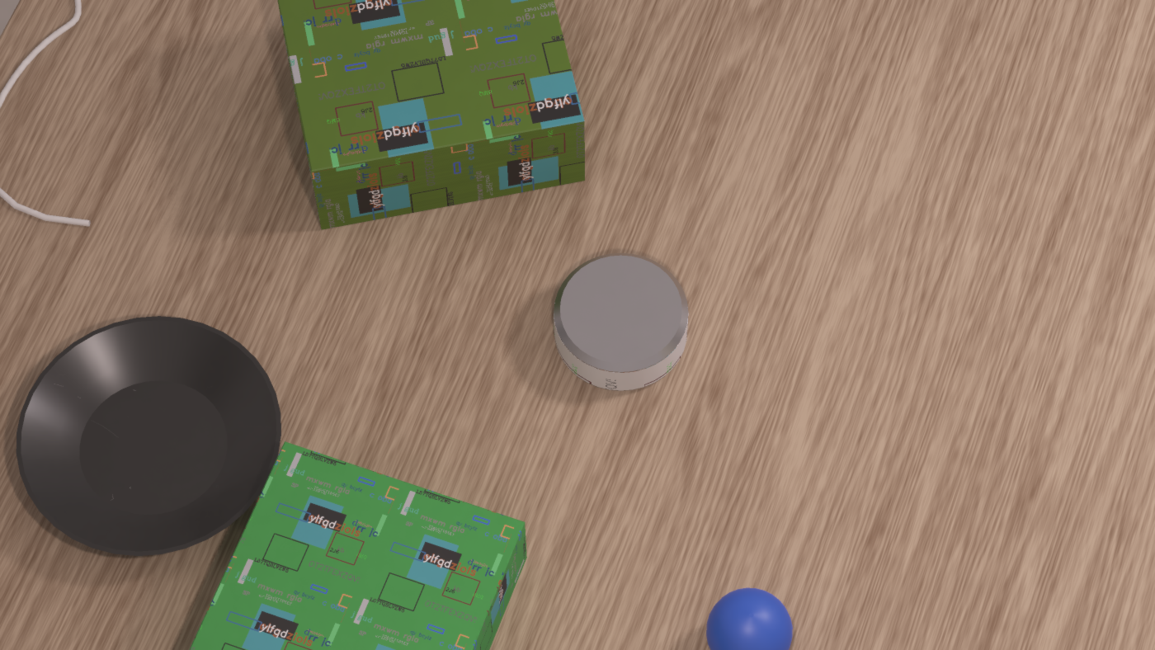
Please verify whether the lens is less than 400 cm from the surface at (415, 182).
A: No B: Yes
B: Yes
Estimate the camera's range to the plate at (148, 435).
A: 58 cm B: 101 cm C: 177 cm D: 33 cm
C: 177 cm
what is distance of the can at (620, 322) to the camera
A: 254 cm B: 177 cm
B: 177 cm
